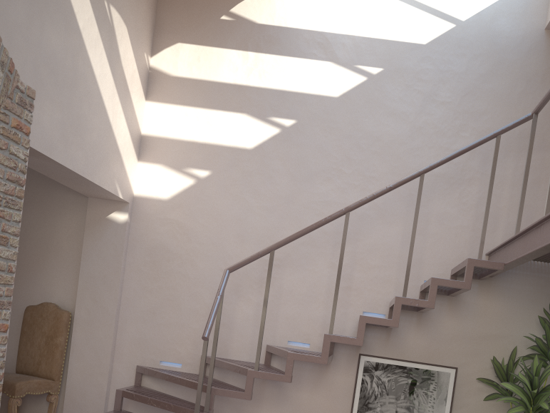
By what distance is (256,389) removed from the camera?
585cm

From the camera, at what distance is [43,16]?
4.63 meters

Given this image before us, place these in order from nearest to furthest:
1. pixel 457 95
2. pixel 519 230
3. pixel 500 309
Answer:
pixel 519 230, pixel 500 309, pixel 457 95

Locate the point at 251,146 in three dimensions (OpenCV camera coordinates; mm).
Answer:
(-211, -522, 6280)

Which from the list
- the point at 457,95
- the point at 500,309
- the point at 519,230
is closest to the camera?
the point at 519,230

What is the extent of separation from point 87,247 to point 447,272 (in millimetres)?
3323

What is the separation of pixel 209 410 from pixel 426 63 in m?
3.64

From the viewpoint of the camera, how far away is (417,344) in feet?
18.8

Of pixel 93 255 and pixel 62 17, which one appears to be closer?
pixel 62 17

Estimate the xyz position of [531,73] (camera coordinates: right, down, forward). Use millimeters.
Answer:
(2302, -1171, 6072)

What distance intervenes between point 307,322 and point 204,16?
115 inches

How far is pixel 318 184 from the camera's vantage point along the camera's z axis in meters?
6.13

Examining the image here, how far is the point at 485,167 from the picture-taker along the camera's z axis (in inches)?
235

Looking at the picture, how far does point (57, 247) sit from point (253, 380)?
8.18 feet

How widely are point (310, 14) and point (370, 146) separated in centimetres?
130

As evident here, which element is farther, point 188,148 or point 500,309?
point 188,148

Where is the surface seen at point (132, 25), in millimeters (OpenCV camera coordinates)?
(-1176, -1452, 6067)

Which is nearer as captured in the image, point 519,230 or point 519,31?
point 519,230

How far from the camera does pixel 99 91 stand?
549cm

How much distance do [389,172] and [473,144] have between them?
1.10 metres

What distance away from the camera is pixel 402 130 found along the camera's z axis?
6125 millimetres

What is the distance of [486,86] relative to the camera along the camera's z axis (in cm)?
610

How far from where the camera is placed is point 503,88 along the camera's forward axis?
6.08 metres
